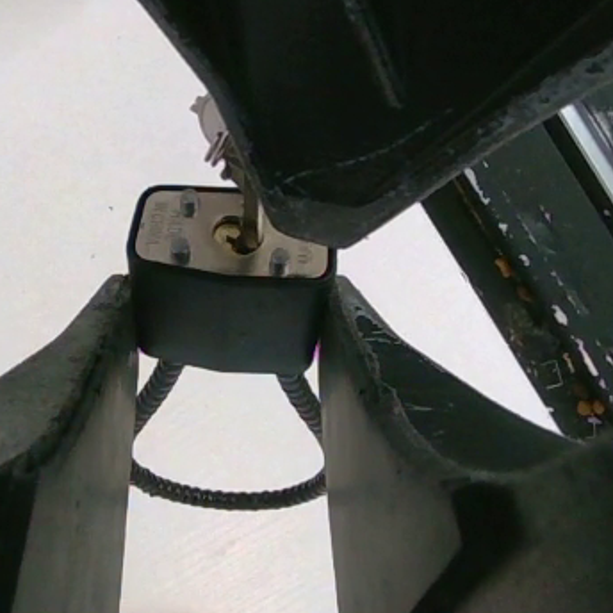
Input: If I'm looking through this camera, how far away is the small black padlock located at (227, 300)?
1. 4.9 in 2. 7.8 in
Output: 1
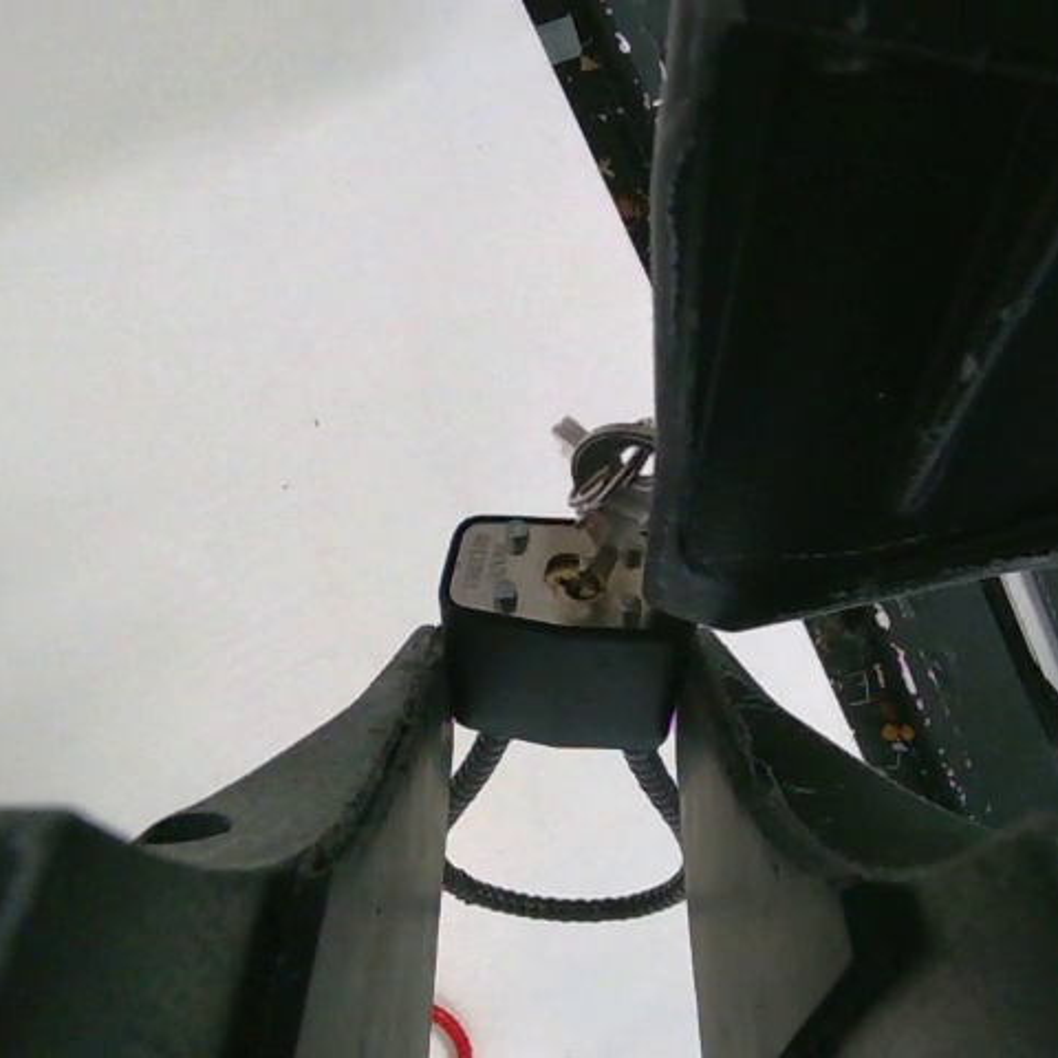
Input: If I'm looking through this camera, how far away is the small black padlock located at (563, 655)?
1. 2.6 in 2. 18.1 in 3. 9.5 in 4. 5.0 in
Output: 4
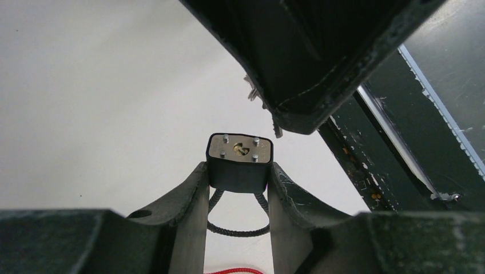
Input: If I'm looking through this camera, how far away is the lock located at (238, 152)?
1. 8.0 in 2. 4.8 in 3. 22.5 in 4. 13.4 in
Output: 2
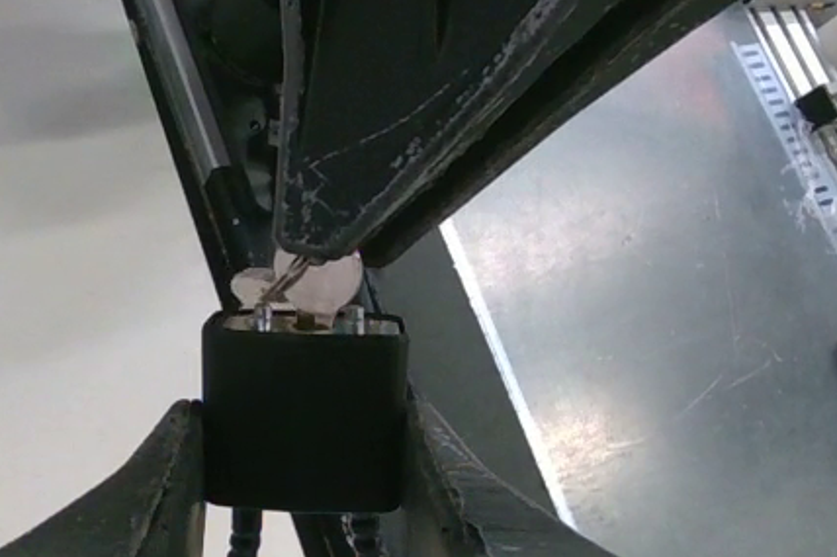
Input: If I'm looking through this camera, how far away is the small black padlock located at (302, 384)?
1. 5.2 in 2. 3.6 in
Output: 1
